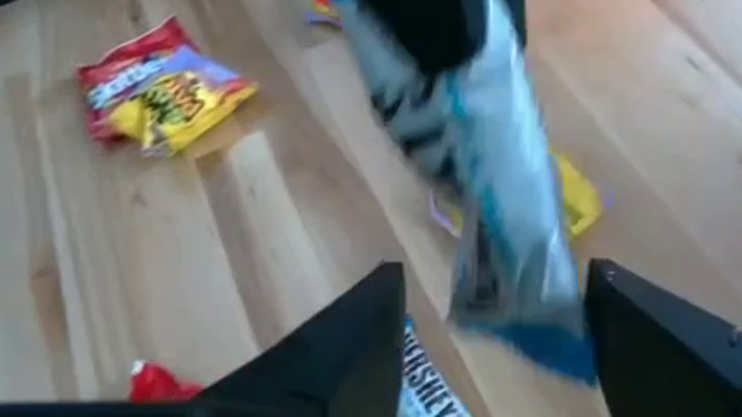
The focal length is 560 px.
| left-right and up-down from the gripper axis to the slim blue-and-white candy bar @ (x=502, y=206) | 0.2 cm left; 1.9 cm up |
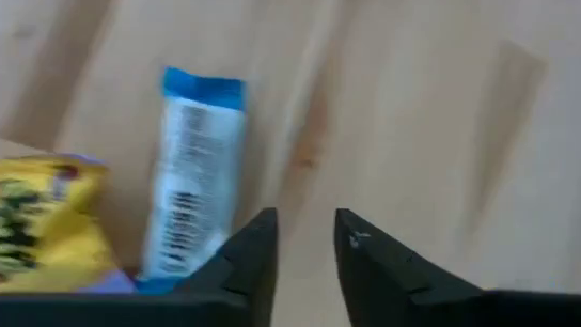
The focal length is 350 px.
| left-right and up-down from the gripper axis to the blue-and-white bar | 4.2 cm left; 0.7 cm up |
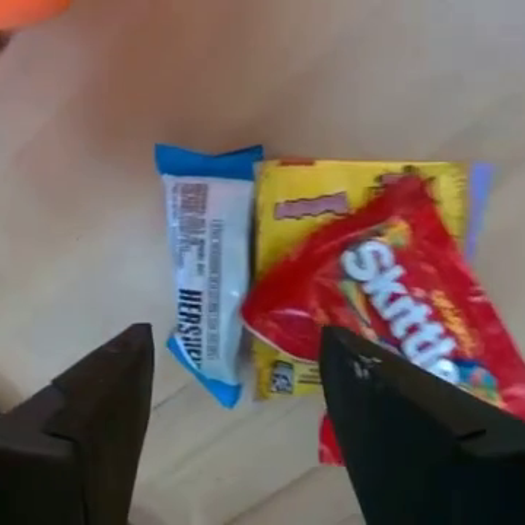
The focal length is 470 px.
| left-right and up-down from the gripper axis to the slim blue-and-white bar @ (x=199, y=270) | 1.0 cm left; 0.4 cm up |
